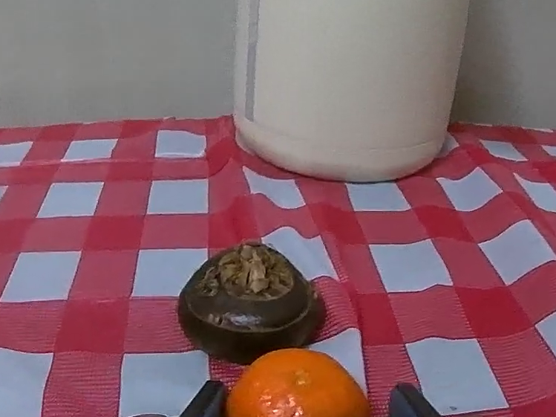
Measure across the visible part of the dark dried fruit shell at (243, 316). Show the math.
Actual size ≈ 4.0 cm
Edge pixels: (208, 353), (292, 265)
Apparent size = √((292 - 208)² + (353 - 265)²) = 122 px
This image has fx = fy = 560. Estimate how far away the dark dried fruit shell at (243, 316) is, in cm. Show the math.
Depth = focal length · actual size / apparent size = 560 · 4.0 / 122 = 18.4 cm
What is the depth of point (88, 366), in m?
0.173
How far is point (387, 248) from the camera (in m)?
0.241
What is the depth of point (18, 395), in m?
0.158
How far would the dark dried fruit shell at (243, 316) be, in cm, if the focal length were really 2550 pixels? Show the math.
Depth = focal length · actual size / apparent size = 2550 · 4.0 / 122 = 83.6 cm
